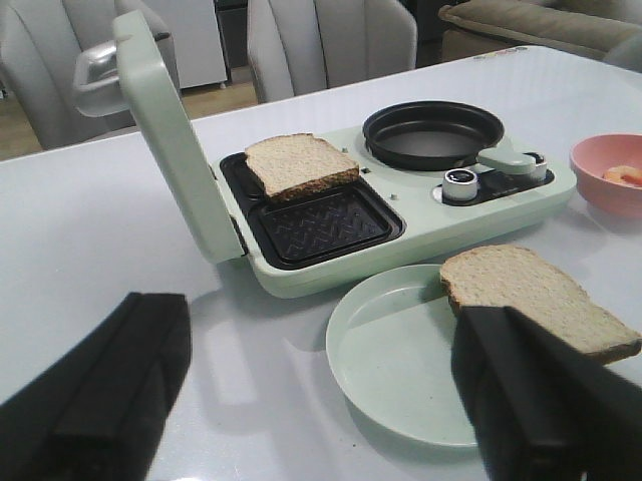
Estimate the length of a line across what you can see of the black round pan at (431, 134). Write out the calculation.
Actual size ≈ 15.8 cm
Edge pixels: (365, 136), (502, 136)
Size in the image = 502 - 365 = 137 px
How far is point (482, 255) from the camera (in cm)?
44.6
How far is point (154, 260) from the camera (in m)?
0.543
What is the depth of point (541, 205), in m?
0.491
